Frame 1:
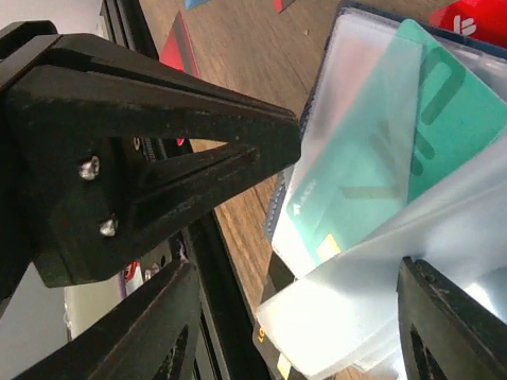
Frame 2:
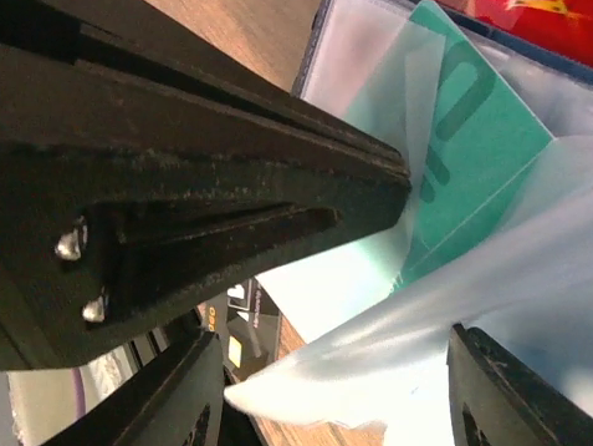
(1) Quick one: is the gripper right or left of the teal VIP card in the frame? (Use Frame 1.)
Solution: left
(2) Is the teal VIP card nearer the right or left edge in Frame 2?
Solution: right
